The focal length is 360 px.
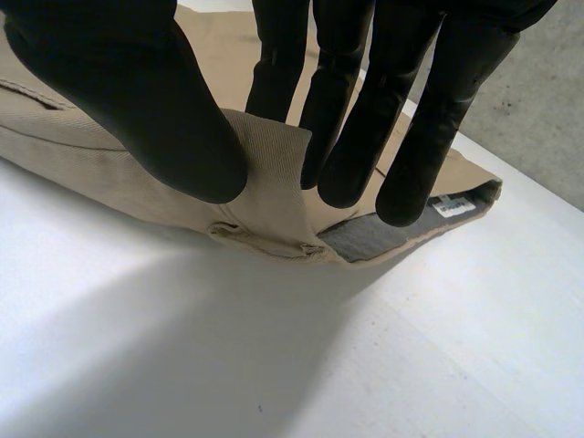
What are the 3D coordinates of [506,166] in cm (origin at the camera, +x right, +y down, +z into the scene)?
(37.2, -8.4, 60.8)

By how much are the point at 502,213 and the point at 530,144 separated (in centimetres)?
21.5

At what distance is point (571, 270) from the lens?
0.44 m

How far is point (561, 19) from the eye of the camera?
52.9 centimetres

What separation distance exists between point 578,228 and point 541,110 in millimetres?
196

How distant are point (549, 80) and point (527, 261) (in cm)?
32.8

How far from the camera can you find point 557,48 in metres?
0.54

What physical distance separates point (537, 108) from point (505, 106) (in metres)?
0.05

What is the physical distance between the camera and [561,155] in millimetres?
576

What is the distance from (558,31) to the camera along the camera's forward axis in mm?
534

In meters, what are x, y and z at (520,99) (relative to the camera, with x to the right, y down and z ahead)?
(0.381, -0.192, 0.585)

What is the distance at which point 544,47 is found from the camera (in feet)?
1.80

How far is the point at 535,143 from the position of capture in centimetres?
59.2

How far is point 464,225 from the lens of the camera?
0.41m

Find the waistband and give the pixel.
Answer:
(275, 173)
